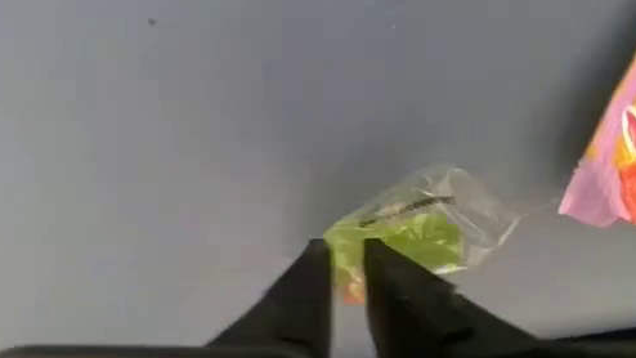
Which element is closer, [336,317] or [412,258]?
[412,258]

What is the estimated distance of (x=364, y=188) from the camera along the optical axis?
116 mm

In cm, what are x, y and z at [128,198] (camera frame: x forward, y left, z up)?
(11.4, 5.3, -0.6)

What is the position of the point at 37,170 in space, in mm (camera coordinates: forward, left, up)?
(108, 74, 2)

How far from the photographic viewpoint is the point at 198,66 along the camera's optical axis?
0.095 m

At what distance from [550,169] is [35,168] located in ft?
0.453

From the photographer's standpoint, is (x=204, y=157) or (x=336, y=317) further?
(x=336, y=317)

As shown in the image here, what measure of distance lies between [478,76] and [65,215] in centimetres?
11.6

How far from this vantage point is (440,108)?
0.104 metres

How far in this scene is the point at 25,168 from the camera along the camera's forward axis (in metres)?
0.107

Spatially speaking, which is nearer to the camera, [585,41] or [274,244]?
[585,41]

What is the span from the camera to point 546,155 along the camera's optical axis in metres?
0.113

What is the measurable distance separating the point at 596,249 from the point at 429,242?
6.7cm

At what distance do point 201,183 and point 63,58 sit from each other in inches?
1.70

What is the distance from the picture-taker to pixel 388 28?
0.093m

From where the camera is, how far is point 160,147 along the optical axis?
10.6cm

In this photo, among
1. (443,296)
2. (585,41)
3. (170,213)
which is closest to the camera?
(443,296)

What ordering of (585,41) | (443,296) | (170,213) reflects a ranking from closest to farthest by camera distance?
1. (443,296)
2. (585,41)
3. (170,213)

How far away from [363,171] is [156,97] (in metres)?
0.055

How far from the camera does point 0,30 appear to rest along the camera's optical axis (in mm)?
88

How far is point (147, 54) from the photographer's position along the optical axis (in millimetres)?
93

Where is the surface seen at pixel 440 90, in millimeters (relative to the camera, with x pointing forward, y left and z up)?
(101, -29, 21)
